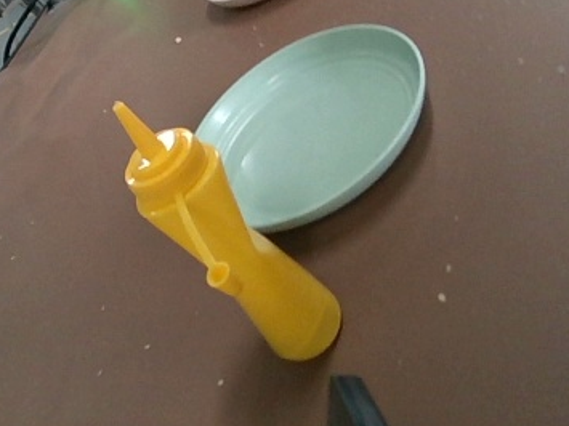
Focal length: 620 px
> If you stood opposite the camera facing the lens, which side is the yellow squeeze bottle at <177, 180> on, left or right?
Right.
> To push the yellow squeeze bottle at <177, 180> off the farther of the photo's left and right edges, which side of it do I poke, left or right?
Left.
